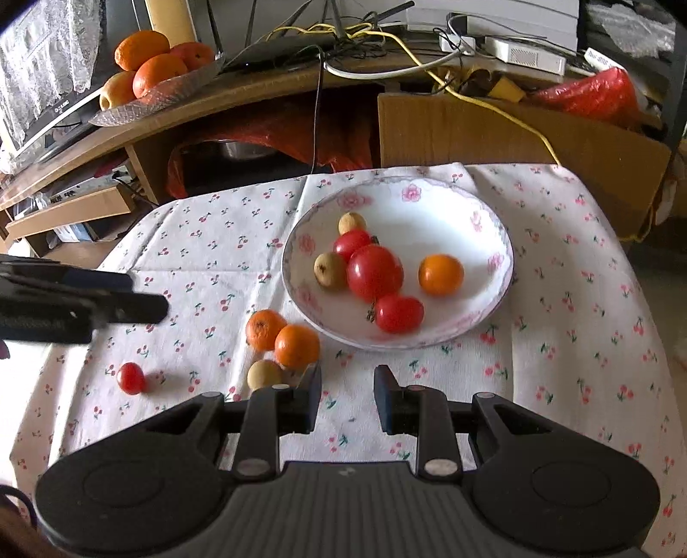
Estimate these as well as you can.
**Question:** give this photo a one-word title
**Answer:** Sorting

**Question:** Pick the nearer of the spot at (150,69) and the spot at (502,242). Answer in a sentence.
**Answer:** Weighing the spot at (150,69) against the spot at (502,242) for camera distance, the nearer is the spot at (502,242).

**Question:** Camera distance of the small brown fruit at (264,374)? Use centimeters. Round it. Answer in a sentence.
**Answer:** The estimated depth of the small brown fruit at (264,374) from the camera is 21cm.

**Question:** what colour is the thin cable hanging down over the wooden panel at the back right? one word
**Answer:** Yellow

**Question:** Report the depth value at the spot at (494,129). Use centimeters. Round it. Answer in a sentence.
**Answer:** The spot at (494,129) has a depth from the camera of 30cm.

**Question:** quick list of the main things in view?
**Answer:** gripper, plate, small fruits, patterned cloth, cables, fruit bowl

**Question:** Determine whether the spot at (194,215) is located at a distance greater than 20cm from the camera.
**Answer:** yep

